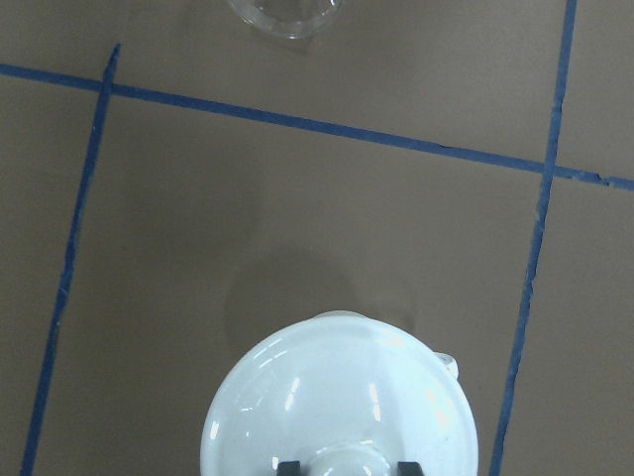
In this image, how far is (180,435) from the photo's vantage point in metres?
0.355

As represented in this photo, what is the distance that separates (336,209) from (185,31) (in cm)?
17.3

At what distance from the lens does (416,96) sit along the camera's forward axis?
0.346 meters

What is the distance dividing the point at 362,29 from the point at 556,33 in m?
0.152

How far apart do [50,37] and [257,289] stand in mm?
242

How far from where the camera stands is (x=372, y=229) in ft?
1.138

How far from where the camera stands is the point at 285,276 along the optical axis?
1.138 feet

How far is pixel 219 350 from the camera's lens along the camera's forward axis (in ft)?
1.155

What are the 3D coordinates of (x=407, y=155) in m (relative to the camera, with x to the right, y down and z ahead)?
(0.068, -0.064, 0.347)

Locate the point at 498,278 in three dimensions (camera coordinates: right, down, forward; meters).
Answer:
(0.138, 0.028, 0.350)

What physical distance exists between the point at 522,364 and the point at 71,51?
0.416 metres

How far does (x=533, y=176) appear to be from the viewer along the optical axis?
0.350m

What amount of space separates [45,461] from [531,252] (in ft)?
1.337

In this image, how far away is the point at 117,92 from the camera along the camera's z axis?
344mm

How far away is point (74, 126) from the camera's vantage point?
0.341 metres

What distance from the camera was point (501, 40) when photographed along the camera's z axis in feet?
1.143

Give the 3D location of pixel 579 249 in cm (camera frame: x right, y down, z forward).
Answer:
(20.2, 0.7, 35.5)

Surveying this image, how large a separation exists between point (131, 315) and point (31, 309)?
3.01 inches
